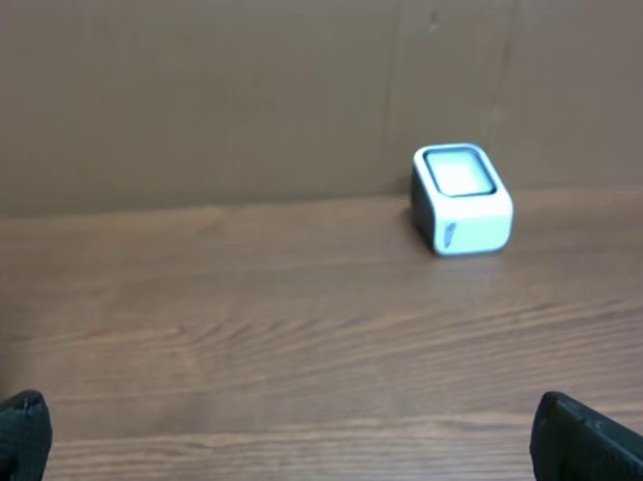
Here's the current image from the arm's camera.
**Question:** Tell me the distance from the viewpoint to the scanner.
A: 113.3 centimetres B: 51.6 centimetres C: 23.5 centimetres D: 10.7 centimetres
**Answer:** B: 51.6 centimetres

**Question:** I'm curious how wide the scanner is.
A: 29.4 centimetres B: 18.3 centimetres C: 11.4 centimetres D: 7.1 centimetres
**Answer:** C: 11.4 centimetres

